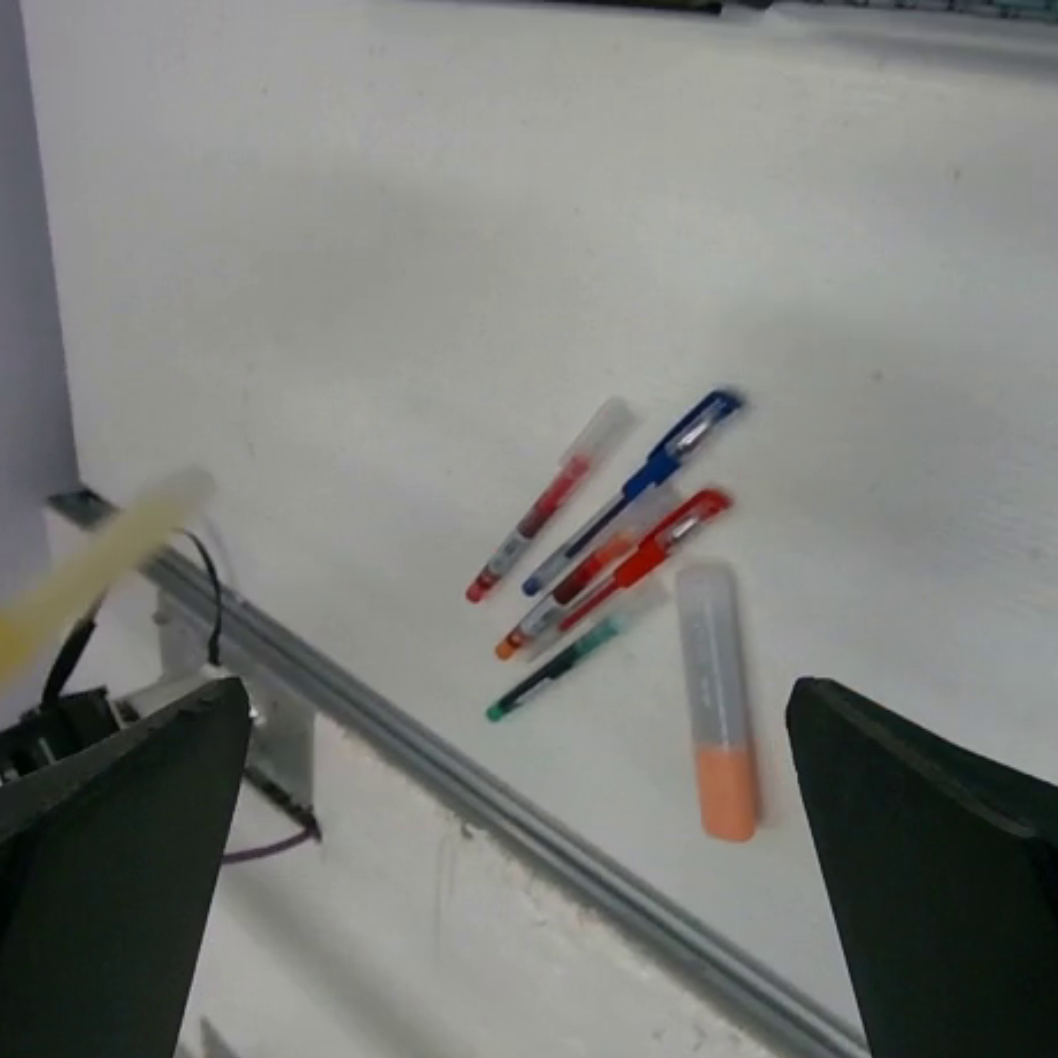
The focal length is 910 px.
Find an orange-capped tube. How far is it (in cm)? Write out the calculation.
Pixel: (713, 727)
Opposite edges: (703, 561), (734, 840)
Apparent size = √((734 − 703)² + (840 − 561)²) = 281 px
True size ≈ 11.7 cm
Depth = focal length × true size ÷ apparent size = 910 × 11.7 ÷ 281 = 37.9 cm
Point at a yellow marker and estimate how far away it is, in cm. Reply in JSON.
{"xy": [10, 623], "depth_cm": 22.9}
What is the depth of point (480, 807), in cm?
51.8
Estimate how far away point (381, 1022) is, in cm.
66.9
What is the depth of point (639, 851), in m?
0.441
